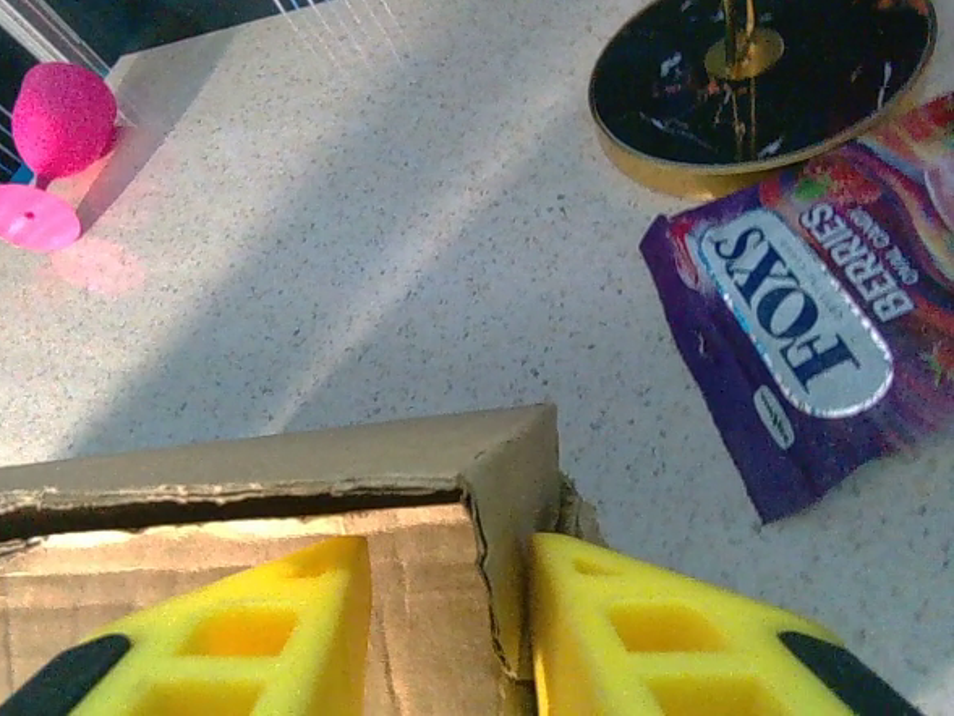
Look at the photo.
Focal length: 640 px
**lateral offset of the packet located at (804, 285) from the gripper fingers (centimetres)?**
13.3 cm right

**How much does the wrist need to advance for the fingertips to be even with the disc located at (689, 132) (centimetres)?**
24.8 cm

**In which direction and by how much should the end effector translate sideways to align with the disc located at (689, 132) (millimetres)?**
118 mm right

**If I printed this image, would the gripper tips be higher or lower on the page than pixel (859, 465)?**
Lower

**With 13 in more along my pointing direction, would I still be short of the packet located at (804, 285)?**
No

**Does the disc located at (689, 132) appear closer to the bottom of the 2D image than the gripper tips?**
No

